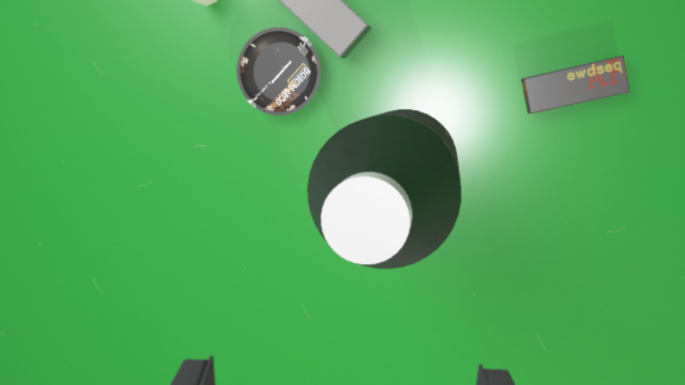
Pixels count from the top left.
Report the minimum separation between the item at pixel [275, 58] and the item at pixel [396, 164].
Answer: about 36 millimeters
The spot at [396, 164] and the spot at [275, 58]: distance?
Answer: about 187 millimeters
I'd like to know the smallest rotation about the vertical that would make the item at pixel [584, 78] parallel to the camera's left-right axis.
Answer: about 13°
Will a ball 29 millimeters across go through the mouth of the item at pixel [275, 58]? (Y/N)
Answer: Y
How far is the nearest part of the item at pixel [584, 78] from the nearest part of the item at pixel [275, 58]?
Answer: about 120 millimeters
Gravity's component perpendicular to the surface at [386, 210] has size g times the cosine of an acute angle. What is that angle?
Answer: about 0°
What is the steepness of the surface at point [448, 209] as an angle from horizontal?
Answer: about 62°
